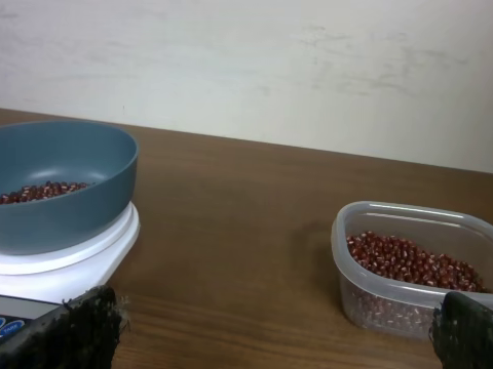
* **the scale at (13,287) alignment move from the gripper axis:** 21.7 centimeters to the left; 11.6 centimeters down
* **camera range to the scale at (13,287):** 26.6 centimeters
